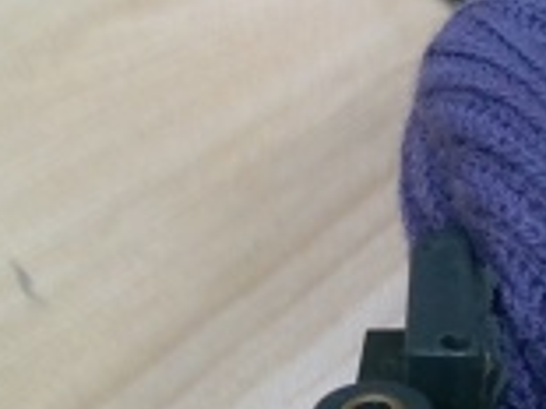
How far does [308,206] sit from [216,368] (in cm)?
4.7

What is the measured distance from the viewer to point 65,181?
0.23 metres

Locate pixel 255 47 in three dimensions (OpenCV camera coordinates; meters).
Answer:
(-0.004, -0.046, 0.234)

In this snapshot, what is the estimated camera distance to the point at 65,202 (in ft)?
0.73

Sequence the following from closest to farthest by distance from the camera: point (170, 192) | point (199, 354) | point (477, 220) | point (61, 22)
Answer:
point (477, 220), point (199, 354), point (170, 192), point (61, 22)

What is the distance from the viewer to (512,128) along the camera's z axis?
0.351ft

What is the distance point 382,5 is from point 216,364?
116mm

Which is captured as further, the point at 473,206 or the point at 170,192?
the point at 170,192

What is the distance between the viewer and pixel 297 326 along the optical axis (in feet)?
0.62

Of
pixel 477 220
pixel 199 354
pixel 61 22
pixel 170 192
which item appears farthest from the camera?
pixel 61 22

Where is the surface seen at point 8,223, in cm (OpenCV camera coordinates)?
(-6.9, 0.6, 22.5)

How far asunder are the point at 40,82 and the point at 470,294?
7.48 inches

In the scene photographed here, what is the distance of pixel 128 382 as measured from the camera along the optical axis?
193mm

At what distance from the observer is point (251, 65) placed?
0.23 metres

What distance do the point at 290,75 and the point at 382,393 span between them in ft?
0.54

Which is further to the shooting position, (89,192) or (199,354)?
(89,192)

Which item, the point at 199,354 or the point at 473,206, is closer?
the point at 473,206

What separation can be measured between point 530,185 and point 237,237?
0.369 ft

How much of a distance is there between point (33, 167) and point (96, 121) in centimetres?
2.1

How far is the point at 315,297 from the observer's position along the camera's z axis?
19.1 centimetres

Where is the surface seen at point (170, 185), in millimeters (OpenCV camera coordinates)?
(-26, -5, 218)

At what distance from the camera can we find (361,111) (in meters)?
0.21

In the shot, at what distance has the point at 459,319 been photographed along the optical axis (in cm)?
8.1
